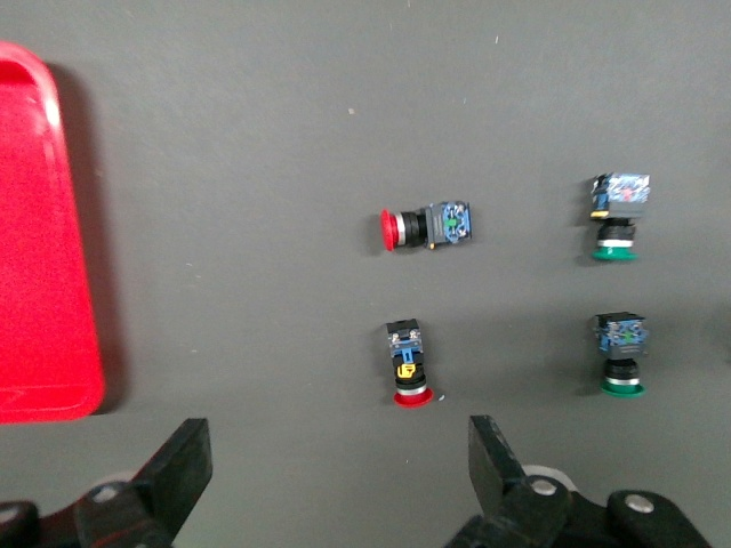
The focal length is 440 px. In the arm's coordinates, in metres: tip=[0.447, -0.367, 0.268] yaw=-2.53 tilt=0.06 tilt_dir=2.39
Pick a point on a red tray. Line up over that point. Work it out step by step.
Red tray: pixel (39, 252)
Spot straight below the gripper: (355, 300)
Gap right in the picture ≈ -0.300 m
Gap up in the picture ≈ 0.055 m
Picture right, in the arm's axes = (cos(yaw), sin(yaw)) = (cos(-2.53), sin(-2.53)) = (-0.819, -0.574)
Picture up, in the arm's axes = (-sin(yaw), cos(yaw)) = (0.574, -0.819)
Move = gap right × picture right + gap up × picture up = -0.300 × (-0.819, -0.574) + 0.055 × (0.574, -0.819) = (0.277, 0.127) m
Target = tip + move = (0.447, -0.367) + (0.277, 0.127) = (0.724, -0.240) m
Distance to move = √(0.277² + 0.127²) = 0.305 m
Lined up before moving (within 0.02 m)? 0.305 ≥ 0.02, so no
